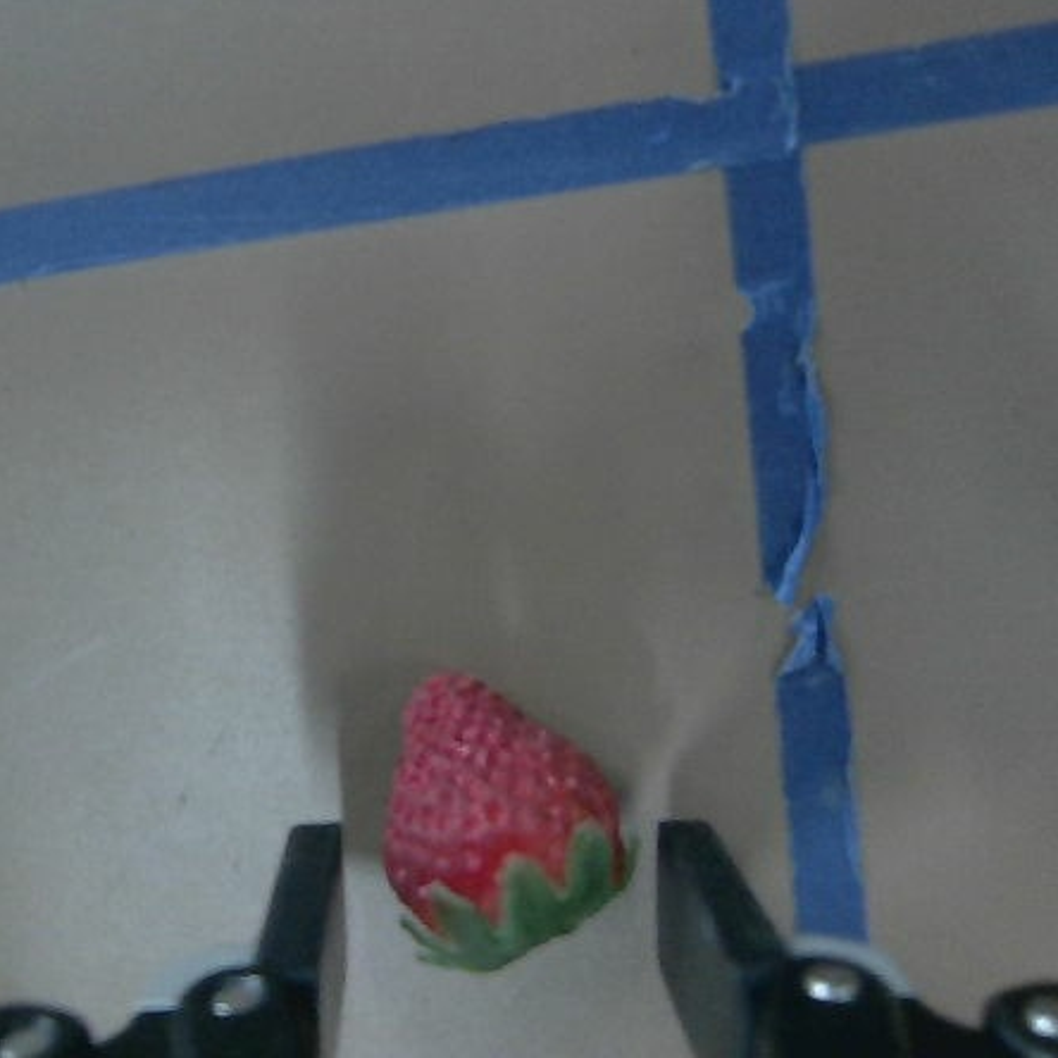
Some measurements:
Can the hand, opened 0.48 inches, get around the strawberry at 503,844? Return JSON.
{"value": false}
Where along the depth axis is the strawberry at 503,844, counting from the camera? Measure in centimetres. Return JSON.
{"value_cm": 13.3}
